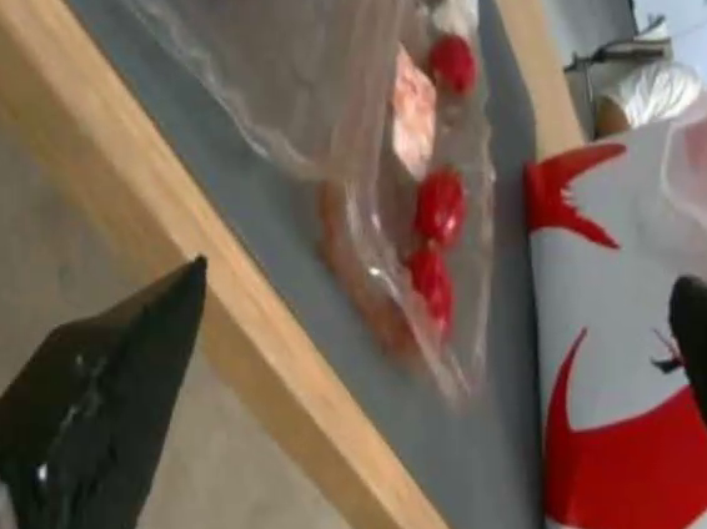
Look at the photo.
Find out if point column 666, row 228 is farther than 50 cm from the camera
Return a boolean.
False

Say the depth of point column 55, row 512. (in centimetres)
7.9 cm

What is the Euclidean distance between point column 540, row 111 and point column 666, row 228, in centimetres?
28.8 cm

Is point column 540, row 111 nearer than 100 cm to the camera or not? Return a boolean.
True

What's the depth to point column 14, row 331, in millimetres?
916 mm

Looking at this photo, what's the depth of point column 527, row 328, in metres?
0.438 m

